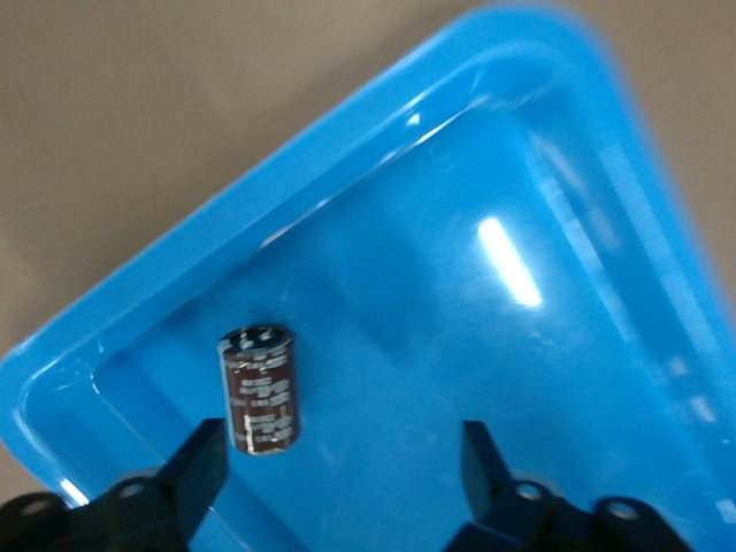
The depth of the tray near (346, 131) is 13.9 centimetres.
Measured in 3D, the distance from the dark brown electrolytic capacitor near (261, 388) to the tray near (346, 131) is 9.8 centimetres.
The dark brown electrolytic capacitor near (261, 388) is at a depth of 16.8 centimetres.
From the lens, point (41, 138) is about 17.4 centimetres away.
The distance between the lens and point (53, 412) is 18.4 centimetres.
Of point (498, 389) and point (259, 389), nearest the camera position is point (259, 389).
Along the camera's viewing axis, point (700, 397) is 17.9 centimetres out.
The scene depth at point (362, 230) is 17.9 centimetres.
